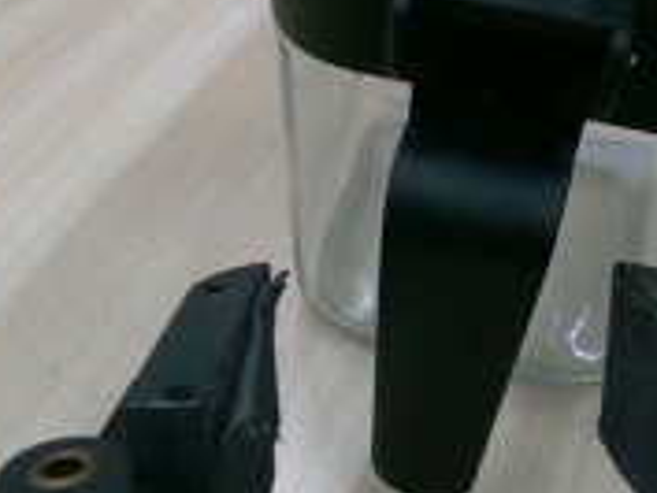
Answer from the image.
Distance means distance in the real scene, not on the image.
distance from the point at (x=139, y=31) to the point at (x=432, y=216)? Approx. 16.2cm.
which of the point at (x=302, y=231) and the point at (x=139, y=31) does the camera see from farther away The point at (x=139, y=31).
Need depth of the point at (x=90, y=24) from the camera. Approx. 22.9cm.
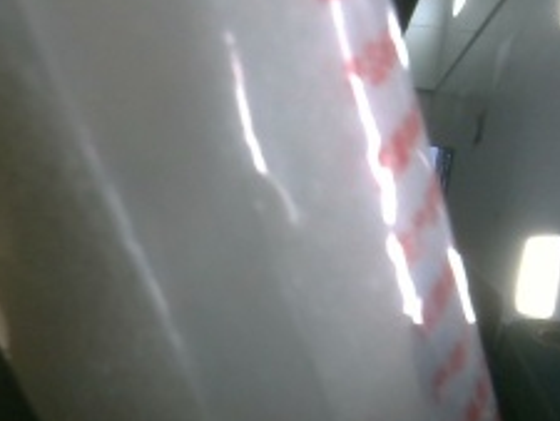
distance from the point at (x=177, y=56) to the point at (x=177, y=412)? Approx. 3.7cm.
which of the point at (x=190, y=88) and the point at (x=518, y=337) does the camera see from farther away The point at (x=518, y=337).
Need depth of the point at (x=70, y=327) from the camera. Approx. 5.4cm.
